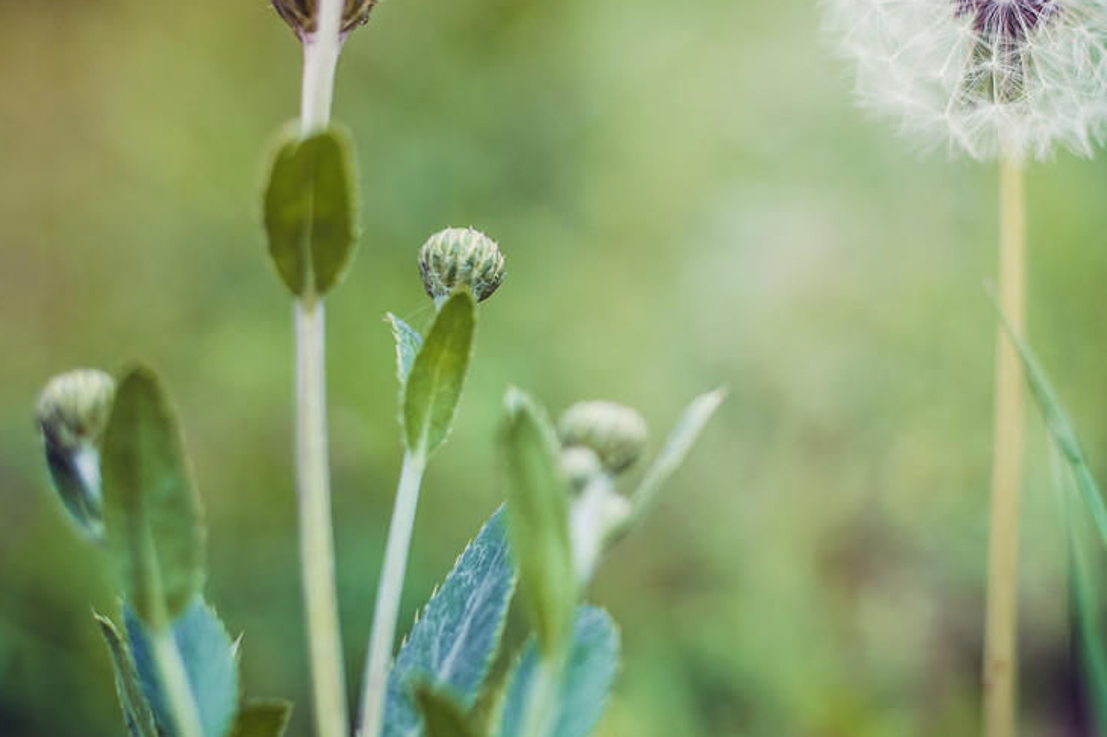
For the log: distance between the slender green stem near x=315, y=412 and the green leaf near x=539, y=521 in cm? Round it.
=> 3 centimeters
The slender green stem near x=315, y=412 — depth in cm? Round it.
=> 18 centimeters
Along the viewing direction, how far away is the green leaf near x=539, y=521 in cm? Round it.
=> 17 centimeters
